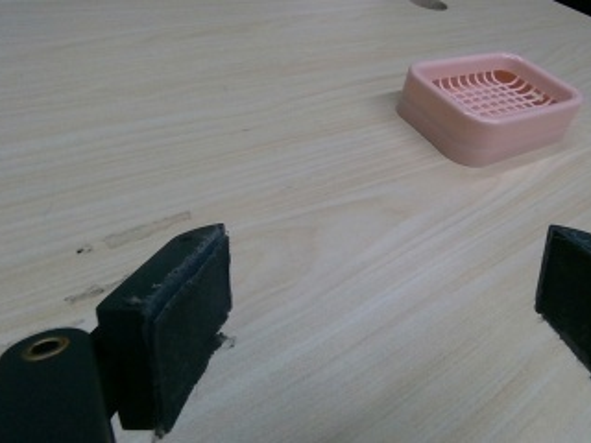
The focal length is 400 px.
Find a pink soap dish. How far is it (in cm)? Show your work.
Position in the image: (492, 106)
Endpoints: (402, 119), (580, 98)
Size in the image = sqrt((580 - 402)^2 + (119 - 98)^2) = 179 px
Real size: about 13.1 cm
Depth = focal length * real size / size in the image = 400 * 13.1 / 179 = 29.3 cm
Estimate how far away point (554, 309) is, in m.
0.09
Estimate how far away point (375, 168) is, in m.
0.25
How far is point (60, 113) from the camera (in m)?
0.24
